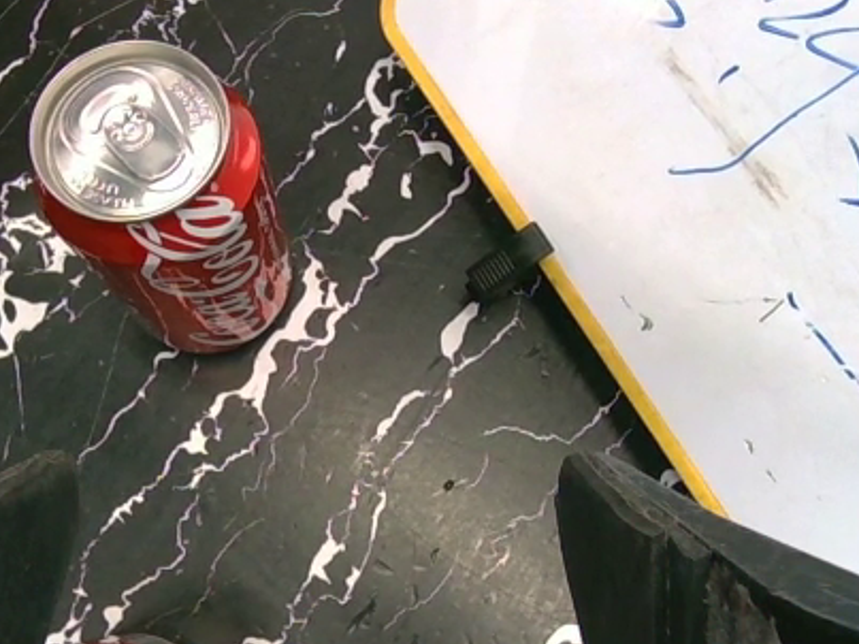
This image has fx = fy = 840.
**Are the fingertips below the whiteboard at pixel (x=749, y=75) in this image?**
Yes.

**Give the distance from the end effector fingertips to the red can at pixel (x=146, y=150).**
4.5 inches.

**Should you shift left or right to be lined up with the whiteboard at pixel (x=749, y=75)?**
Right.

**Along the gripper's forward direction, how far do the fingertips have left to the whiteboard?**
It's 6.2 inches.

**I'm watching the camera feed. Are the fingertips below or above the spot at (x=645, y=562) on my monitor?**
In the image, the fingertips are above the spot at (x=645, y=562).

